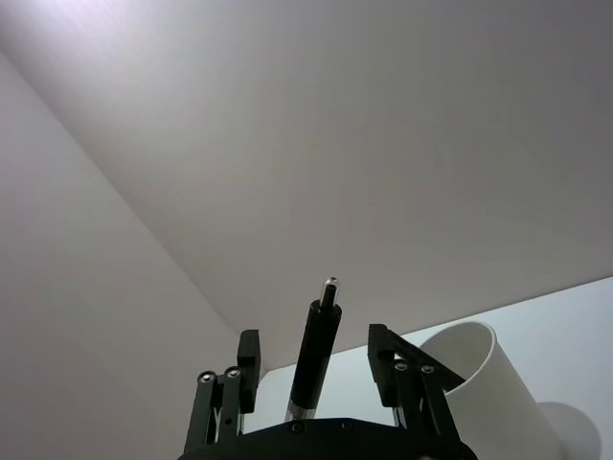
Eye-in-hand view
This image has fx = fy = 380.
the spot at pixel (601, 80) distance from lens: 345 millimeters
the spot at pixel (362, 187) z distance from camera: 545 millimeters
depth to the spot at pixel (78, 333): 658 millimeters
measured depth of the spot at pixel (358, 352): 716 millimeters
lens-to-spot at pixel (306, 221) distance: 636 millimeters
